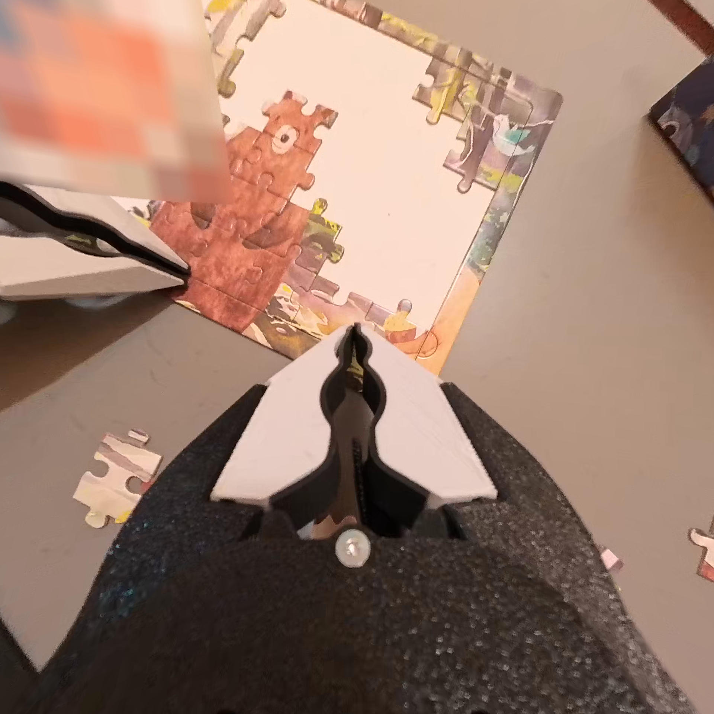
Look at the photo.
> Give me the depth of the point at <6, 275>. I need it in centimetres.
11 centimetres
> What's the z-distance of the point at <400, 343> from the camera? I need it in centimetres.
16 centimetres
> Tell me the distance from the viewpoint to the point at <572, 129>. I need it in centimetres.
18 centimetres
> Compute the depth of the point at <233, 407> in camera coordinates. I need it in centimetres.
9 centimetres
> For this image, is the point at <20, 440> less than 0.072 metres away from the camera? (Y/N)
N
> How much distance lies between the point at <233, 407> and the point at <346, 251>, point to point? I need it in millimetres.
114 millimetres
